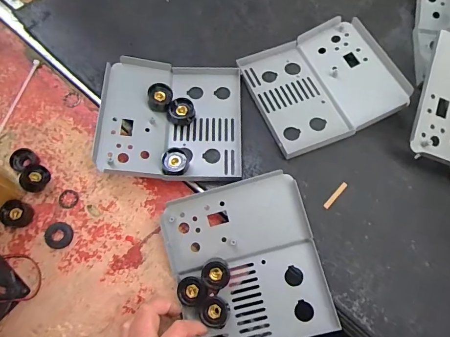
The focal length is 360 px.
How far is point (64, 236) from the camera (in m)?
0.429
